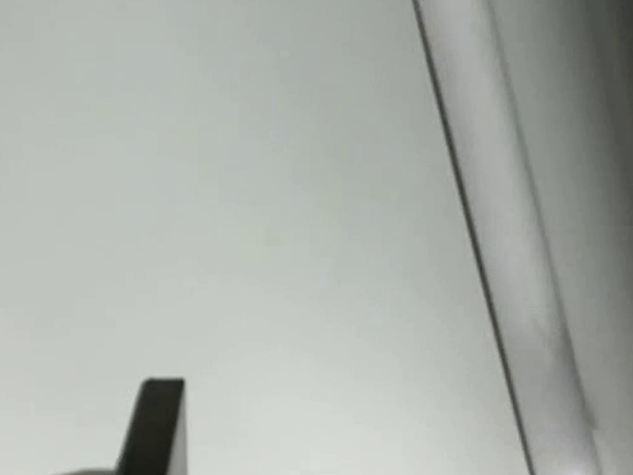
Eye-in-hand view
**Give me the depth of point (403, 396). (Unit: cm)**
Somewhere near 30.3 centimeters.

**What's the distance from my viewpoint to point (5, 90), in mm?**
248 millimeters.

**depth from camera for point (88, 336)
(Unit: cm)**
25.5 centimeters or so.

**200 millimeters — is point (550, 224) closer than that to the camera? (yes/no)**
no

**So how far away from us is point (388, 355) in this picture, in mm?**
Roughly 301 millimeters from the viewpoint.

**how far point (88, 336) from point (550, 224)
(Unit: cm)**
About 16.8 centimeters apart.

